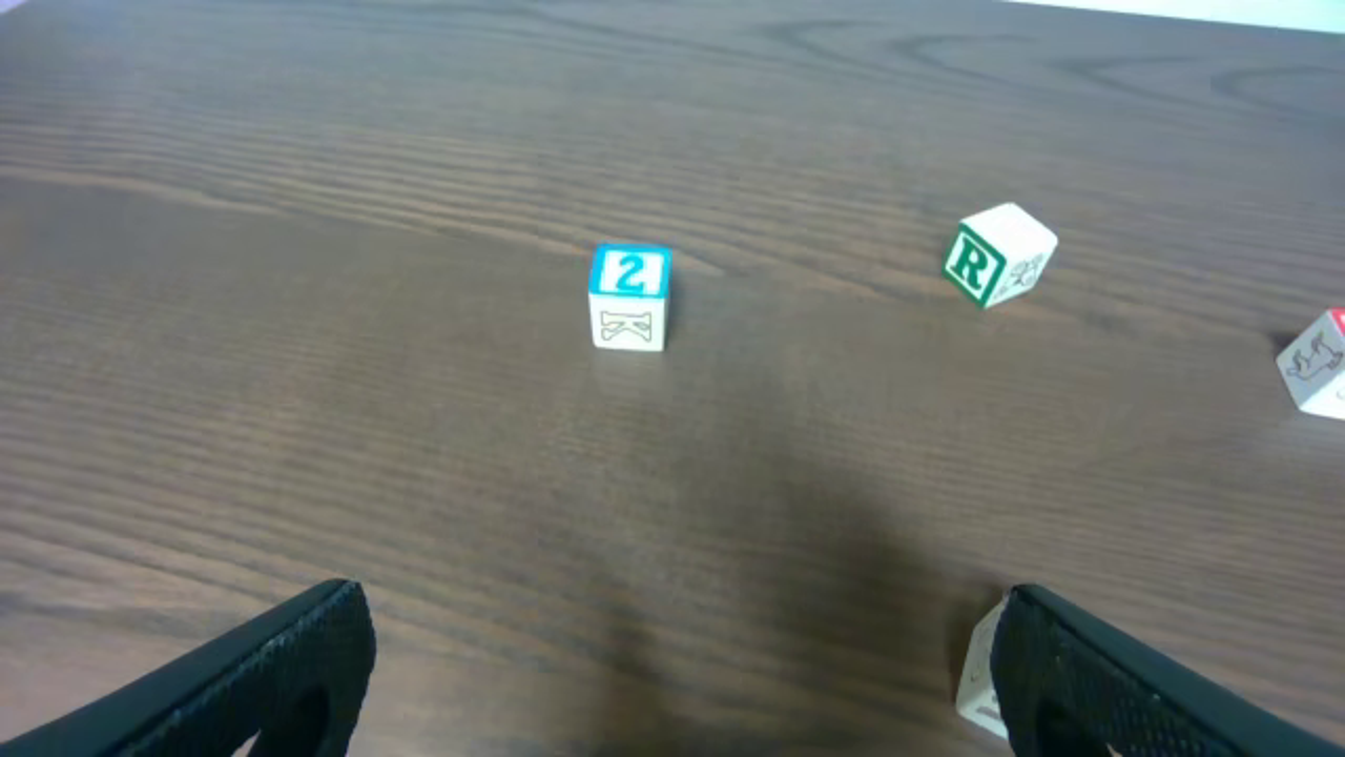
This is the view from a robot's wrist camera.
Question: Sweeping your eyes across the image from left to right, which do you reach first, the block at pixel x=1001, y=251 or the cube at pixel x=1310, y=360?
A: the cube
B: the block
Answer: B

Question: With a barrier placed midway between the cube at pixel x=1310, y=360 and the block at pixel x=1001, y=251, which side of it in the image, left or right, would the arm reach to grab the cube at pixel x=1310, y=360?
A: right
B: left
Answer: A

